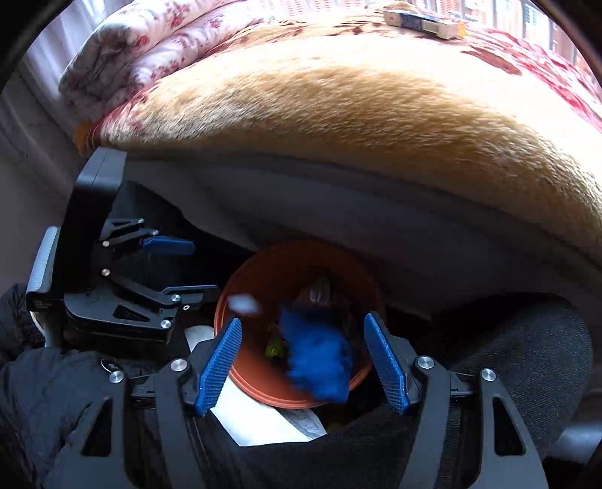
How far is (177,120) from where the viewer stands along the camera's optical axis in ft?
0.549

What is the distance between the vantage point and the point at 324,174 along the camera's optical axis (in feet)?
0.505

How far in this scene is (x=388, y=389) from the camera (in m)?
0.075

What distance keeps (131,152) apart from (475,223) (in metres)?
0.390

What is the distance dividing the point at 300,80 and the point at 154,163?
0.246 m

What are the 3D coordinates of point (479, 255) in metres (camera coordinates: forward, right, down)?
(0.133, 0.128, -0.004)

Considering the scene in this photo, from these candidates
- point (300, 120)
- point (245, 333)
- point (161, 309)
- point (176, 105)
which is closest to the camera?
point (300, 120)

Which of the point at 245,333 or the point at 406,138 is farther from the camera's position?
the point at 245,333

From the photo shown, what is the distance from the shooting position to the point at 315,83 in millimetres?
102

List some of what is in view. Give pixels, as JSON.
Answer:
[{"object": "small flat box", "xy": [421, 18]}, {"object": "folded floral quilt", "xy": [150, 41]}]

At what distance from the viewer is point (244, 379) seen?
0.283 meters

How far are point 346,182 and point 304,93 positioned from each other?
68 millimetres

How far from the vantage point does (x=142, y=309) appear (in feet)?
0.421

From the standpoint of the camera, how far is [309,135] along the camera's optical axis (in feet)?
0.384

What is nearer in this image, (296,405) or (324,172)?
(324,172)

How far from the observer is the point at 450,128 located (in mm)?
77

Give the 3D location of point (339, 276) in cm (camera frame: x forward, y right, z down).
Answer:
(34.8, 5.4, 2.3)

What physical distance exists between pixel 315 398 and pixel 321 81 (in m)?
0.316
